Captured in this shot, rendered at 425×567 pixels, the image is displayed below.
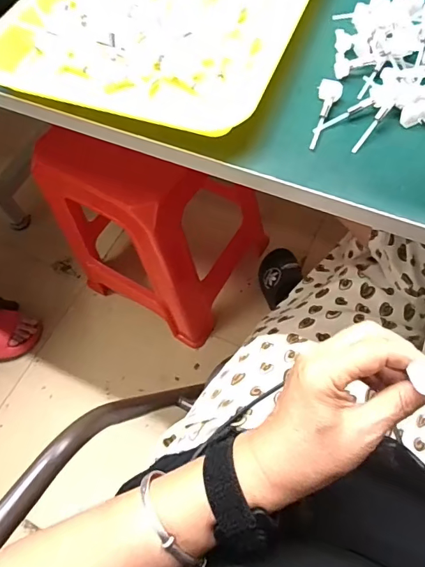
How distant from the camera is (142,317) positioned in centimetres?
107.3

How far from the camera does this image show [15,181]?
1.195m

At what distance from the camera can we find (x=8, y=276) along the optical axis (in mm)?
1209

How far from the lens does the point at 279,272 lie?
3.285 feet

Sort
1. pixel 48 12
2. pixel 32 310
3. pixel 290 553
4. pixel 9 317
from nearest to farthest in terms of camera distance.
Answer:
pixel 290 553 → pixel 48 12 → pixel 9 317 → pixel 32 310

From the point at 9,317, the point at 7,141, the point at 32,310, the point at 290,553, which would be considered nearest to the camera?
the point at 290,553

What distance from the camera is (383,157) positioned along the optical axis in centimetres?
32.0

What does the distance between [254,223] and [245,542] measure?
31.27 inches

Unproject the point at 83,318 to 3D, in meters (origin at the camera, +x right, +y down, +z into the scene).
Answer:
(-0.322, 0.086, 1.110)

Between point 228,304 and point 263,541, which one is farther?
point 228,304

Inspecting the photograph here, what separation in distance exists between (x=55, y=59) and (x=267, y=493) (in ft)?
1.327

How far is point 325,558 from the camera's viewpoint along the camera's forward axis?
306mm

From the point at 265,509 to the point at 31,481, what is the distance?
209 millimetres

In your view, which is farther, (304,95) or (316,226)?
(316,226)

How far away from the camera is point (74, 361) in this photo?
42.07 inches

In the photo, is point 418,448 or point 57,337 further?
point 57,337

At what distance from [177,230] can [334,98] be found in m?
0.433

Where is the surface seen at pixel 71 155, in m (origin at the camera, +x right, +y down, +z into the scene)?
(-0.228, -0.209, 0.700)

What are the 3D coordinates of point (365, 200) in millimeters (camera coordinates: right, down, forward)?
(114, -62, 307)

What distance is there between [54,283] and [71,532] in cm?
97.5

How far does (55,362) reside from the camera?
107.6 centimetres

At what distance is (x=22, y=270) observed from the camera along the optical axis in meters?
1.217

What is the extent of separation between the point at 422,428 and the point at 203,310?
23.23 inches
